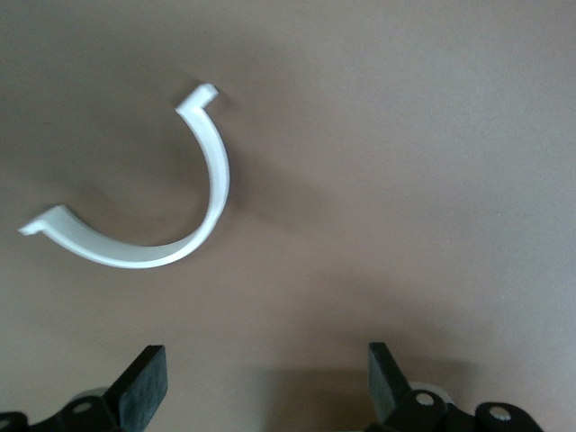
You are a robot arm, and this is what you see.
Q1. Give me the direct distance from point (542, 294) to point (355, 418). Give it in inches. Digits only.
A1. 9.5

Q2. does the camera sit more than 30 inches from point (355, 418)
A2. No

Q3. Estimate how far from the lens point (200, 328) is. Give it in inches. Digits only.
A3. 13.7

